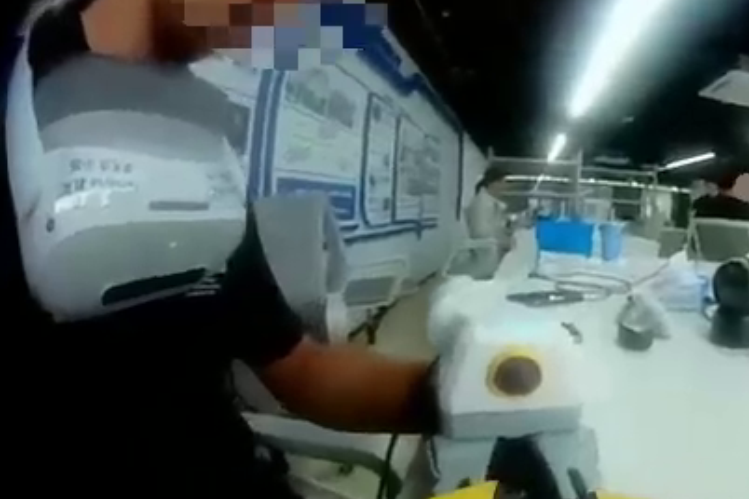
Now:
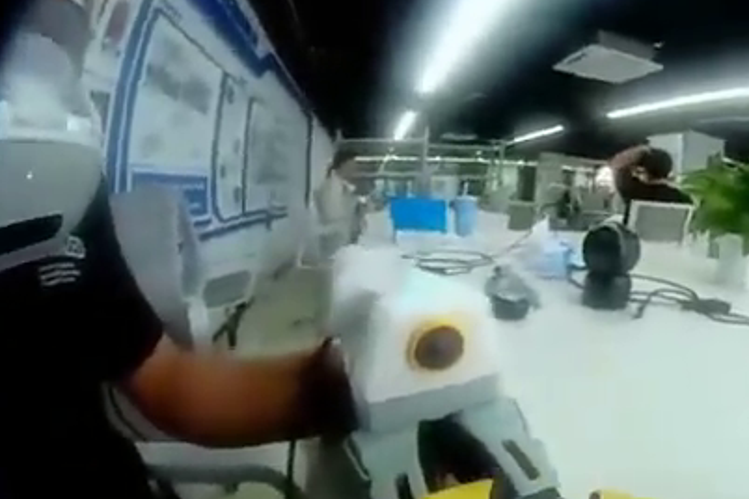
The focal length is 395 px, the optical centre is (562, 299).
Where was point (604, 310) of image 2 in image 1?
[731, 347]
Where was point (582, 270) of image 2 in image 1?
[713, 305]
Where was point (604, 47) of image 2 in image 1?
[746, 72]
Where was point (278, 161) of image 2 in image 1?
[429, 175]
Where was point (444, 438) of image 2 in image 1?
[517, 455]
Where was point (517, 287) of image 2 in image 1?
[645, 318]
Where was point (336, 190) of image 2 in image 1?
[486, 207]
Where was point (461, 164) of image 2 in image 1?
[614, 188]
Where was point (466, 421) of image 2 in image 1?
[542, 443]
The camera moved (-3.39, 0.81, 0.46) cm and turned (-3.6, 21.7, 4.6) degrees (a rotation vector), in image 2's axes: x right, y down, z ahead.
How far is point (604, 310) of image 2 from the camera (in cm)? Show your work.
In image 1: (731, 347)
Lens distortion: too large to triangulate
Estimated depth ≈ 63.8 cm
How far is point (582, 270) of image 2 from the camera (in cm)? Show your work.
In image 1: (713, 305)
Lens distortion: too large to triangulate
Estimated depth ≈ 89.5 cm
